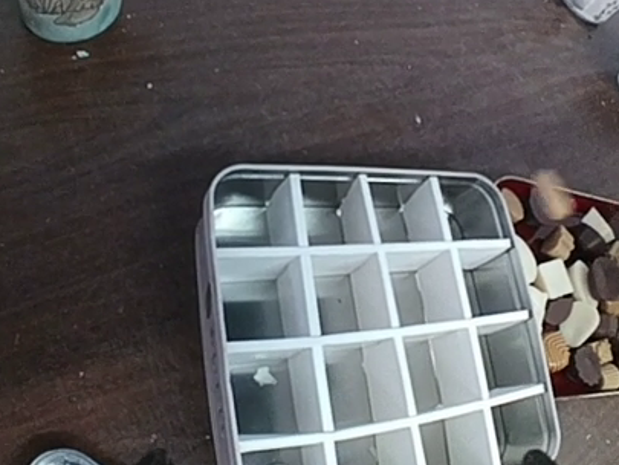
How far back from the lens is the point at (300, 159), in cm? Roughly 33.7 cm
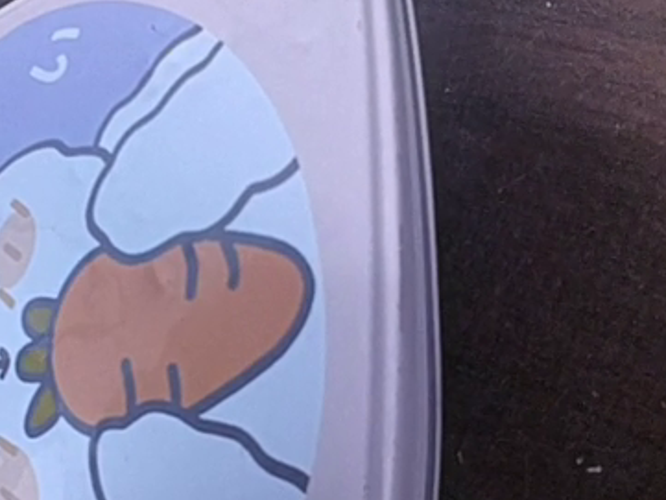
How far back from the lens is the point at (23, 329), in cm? Roughly 10.3 cm
